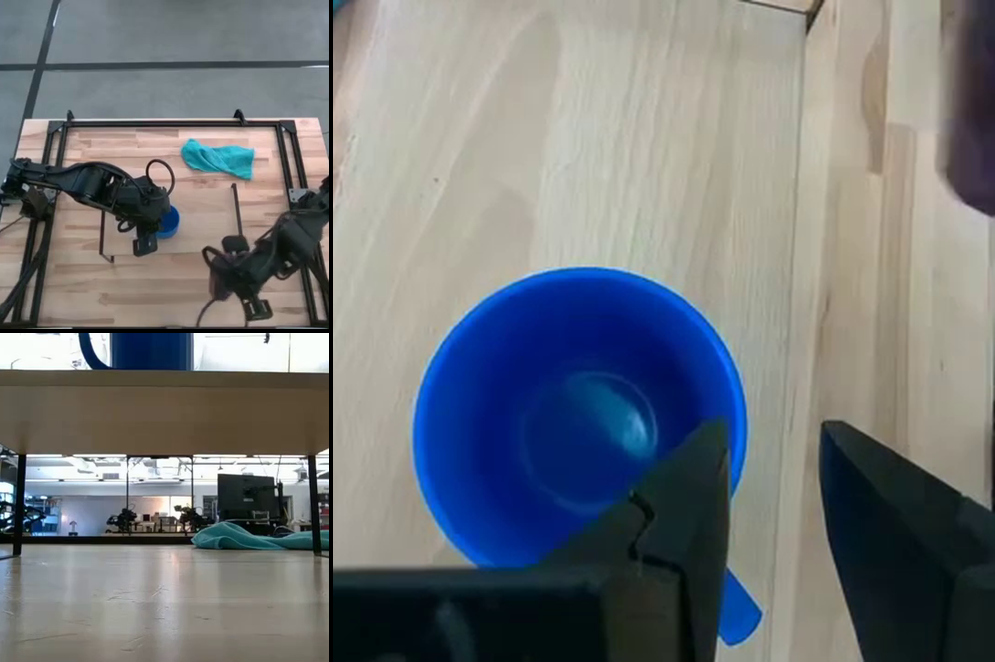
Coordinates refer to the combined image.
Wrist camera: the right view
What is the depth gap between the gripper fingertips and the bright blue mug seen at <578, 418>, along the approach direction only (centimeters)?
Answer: That'd be 11.8 cm.
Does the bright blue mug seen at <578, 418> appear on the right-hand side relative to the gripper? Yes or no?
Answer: no
